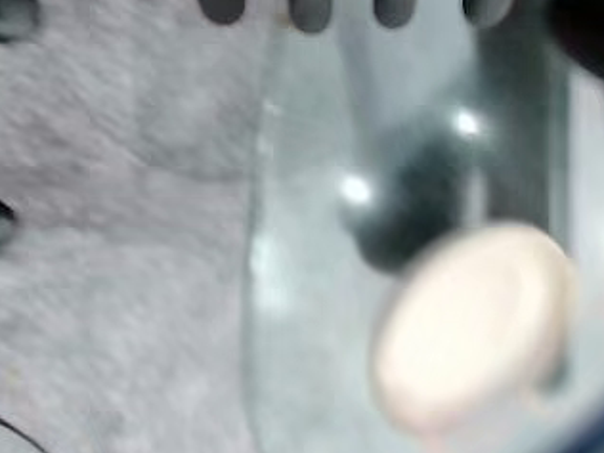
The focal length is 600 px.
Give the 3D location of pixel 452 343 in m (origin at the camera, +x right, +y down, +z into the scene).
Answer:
(0.118, 0.090, 0.467)

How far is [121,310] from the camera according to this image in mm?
824

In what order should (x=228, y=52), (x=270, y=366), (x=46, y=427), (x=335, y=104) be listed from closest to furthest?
(x=335, y=104), (x=270, y=366), (x=228, y=52), (x=46, y=427)

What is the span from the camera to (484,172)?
0.421 meters

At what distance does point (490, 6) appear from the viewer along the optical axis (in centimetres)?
13.2

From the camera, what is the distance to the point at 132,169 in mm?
735

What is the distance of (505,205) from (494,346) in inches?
4.94

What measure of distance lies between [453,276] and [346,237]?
94 mm

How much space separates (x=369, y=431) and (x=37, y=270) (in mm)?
461

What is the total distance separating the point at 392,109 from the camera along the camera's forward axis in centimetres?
37.0

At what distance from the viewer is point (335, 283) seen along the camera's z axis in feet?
1.343

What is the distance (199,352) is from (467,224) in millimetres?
580

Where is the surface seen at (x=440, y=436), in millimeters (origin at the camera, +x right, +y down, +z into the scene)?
(121, 181, 530)

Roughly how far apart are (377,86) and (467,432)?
342mm

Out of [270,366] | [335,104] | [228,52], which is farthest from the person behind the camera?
[228,52]

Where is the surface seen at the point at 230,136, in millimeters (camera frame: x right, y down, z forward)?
(-91, -116, 767)

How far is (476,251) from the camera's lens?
1.427ft

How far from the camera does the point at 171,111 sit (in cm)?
71.9

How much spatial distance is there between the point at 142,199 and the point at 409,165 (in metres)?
0.455

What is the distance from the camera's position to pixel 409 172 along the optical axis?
1.294ft

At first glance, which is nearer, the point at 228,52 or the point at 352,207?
the point at 352,207

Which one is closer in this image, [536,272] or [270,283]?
[270,283]

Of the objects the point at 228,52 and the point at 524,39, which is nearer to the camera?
the point at 524,39
